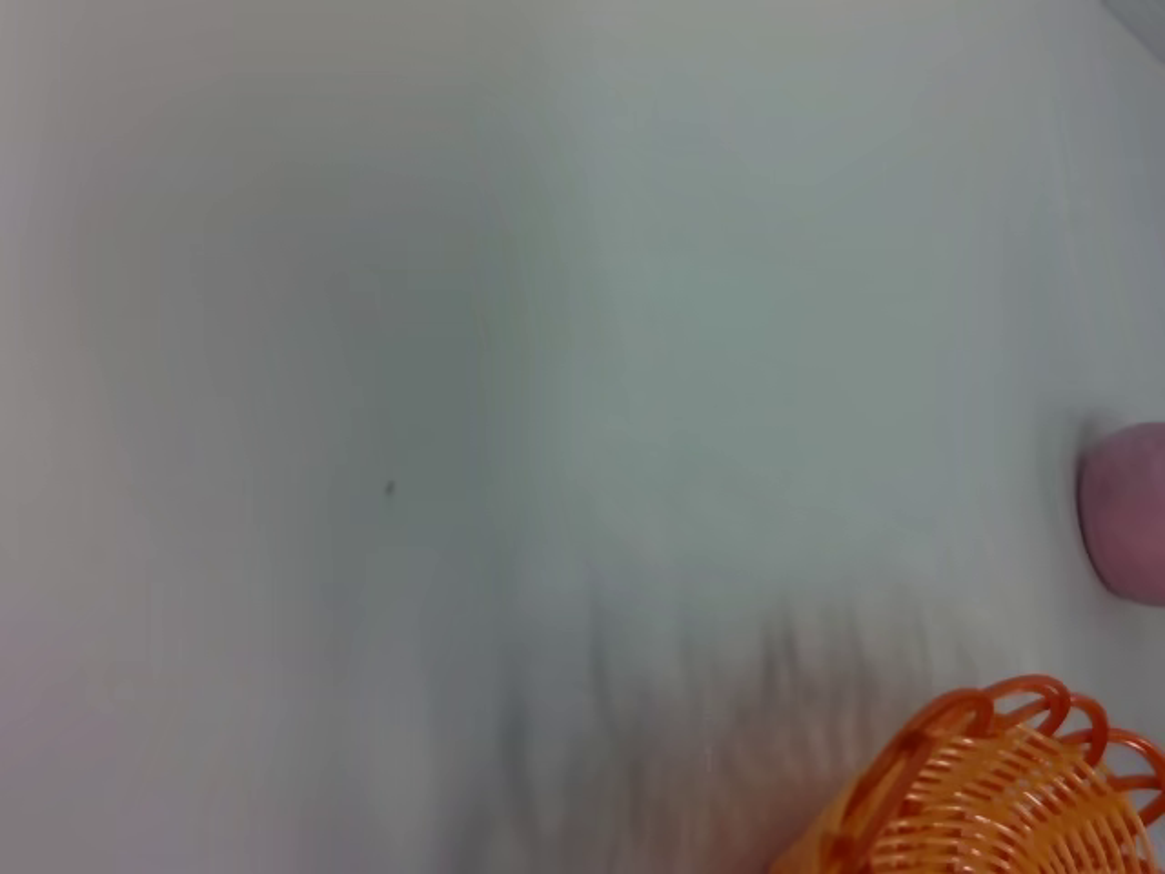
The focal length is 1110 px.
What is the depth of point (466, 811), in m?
0.18
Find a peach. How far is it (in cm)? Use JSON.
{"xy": [1127, 510], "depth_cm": 35.1}
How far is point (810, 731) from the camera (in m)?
0.24
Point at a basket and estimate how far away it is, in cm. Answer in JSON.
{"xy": [992, 782], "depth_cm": 21.9}
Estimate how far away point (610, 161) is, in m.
0.24
